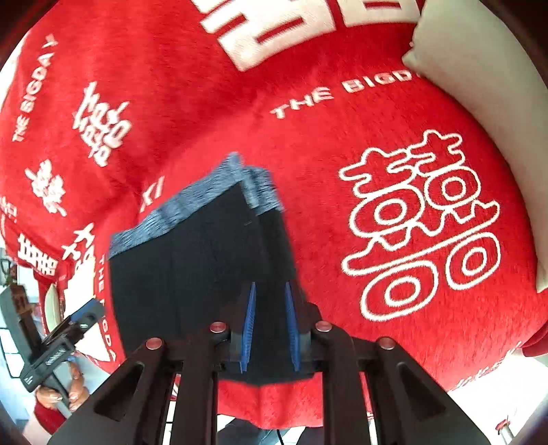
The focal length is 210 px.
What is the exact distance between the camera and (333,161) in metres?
0.214

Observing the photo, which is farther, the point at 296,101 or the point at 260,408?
the point at 296,101

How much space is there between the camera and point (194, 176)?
0.323 meters

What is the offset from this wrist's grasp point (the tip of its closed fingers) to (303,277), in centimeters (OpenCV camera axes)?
(3.1, 0.7, 7.2)

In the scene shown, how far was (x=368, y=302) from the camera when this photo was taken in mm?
170

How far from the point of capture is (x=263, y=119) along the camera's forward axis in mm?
280

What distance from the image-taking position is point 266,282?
14.0 centimetres

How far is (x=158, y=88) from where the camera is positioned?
0.237m

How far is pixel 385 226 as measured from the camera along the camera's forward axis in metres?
0.177

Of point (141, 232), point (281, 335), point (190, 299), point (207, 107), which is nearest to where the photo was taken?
point (281, 335)

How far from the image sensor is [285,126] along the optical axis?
0.257m

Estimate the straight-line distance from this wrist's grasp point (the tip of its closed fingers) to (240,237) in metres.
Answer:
0.046

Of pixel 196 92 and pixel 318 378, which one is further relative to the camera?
pixel 196 92

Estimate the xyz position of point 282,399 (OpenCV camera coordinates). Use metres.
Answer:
(0.013, 0.193, 0.186)

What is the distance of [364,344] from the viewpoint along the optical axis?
7.0cm

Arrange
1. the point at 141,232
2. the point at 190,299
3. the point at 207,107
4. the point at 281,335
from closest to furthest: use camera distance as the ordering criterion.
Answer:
1. the point at 281,335
2. the point at 190,299
3. the point at 141,232
4. the point at 207,107

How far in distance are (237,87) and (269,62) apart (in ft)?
0.214

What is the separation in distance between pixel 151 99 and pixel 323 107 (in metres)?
0.266

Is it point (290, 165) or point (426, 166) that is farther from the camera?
point (290, 165)

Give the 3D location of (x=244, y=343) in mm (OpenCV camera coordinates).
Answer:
(-10, 43, 73)

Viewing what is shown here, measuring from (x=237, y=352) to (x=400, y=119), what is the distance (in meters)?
0.269

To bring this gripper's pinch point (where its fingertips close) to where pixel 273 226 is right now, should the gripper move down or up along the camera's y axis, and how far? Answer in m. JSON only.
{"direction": "up", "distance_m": 0.041}

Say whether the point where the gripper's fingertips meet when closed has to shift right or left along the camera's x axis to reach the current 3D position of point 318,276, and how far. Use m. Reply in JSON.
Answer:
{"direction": "right", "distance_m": 0.044}

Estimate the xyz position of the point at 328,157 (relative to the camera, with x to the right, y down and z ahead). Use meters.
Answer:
(0.064, -0.082, 0.218)

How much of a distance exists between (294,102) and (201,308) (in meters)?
0.283

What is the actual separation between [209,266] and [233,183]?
0.069 metres

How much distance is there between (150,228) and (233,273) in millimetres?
135
